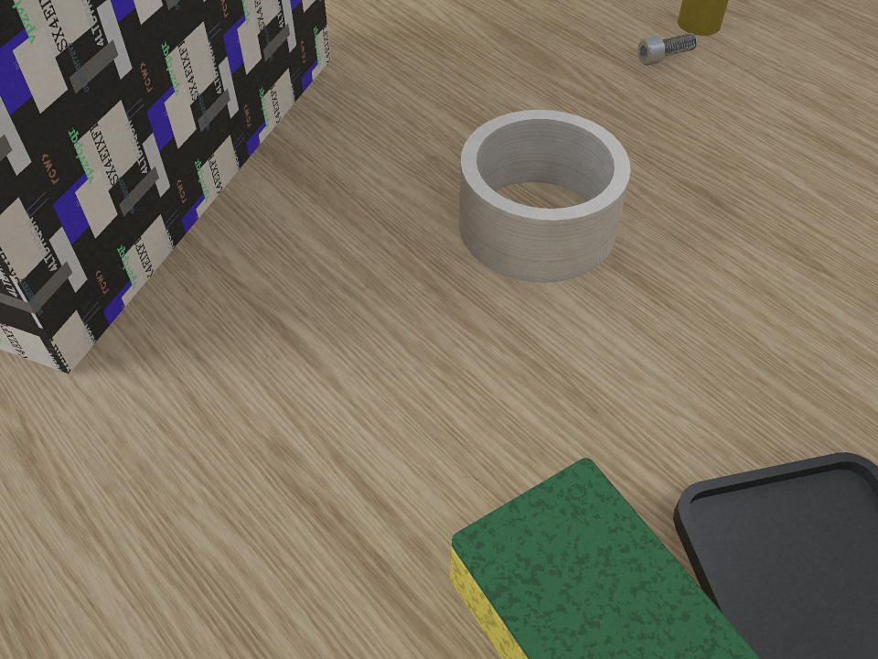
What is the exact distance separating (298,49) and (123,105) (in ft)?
0.584

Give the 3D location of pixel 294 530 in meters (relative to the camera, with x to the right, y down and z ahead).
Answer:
(-0.064, 0.090, 0.376)

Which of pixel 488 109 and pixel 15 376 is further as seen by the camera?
pixel 488 109

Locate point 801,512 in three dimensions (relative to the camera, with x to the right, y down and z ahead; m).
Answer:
(0.164, 0.082, 0.379)

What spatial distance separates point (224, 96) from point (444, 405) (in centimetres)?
22.7

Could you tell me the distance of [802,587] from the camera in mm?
357

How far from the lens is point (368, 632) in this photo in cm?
34.7

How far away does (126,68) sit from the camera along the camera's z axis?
1.320ft

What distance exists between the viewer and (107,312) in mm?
444

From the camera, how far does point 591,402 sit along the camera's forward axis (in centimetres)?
42.0

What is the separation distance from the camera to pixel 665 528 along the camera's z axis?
0.377 m

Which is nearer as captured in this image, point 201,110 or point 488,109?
point 201,110

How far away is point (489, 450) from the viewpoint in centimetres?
40.2

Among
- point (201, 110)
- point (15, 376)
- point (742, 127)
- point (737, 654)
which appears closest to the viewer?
point (737, 654)

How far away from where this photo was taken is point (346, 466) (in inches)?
15.60

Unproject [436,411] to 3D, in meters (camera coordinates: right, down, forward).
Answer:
(-0.001, 0.041, 0.416)

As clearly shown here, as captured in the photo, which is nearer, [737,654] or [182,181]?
[737,654]

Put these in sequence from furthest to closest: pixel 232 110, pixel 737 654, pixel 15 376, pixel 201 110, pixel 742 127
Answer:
1. pixel 742 127
2. pixel 232 110
3. pixel 201 110
4. pixel 15 376
5. pixel 737 654

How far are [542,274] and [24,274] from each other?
25.9 centimetres

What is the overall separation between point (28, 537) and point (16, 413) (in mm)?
71

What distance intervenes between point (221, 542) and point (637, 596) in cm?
18.0

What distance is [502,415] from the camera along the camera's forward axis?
1.360ft

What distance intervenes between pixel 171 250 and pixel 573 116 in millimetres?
245
